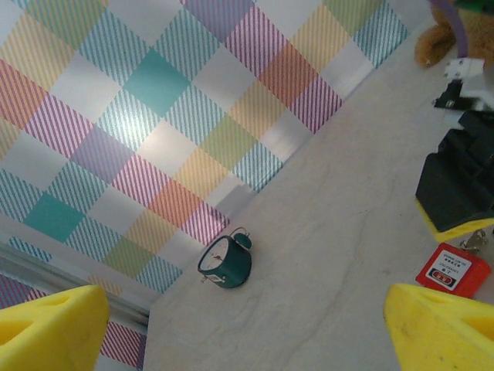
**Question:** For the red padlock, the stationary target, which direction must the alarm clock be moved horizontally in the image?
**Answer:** Right

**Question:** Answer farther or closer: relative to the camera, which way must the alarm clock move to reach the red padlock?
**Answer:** Closer

